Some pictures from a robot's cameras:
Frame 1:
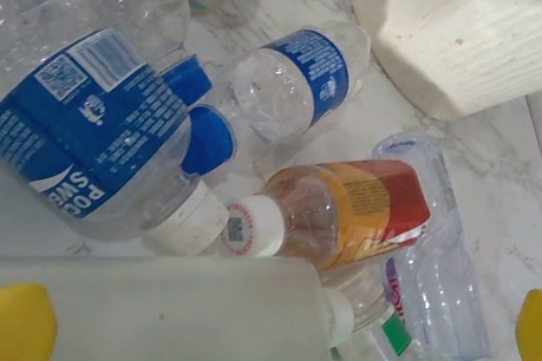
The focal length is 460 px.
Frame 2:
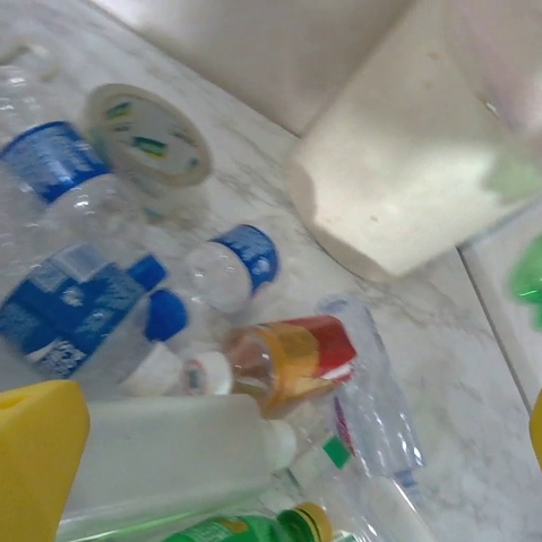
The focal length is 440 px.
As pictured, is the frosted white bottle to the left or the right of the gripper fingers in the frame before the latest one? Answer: Left
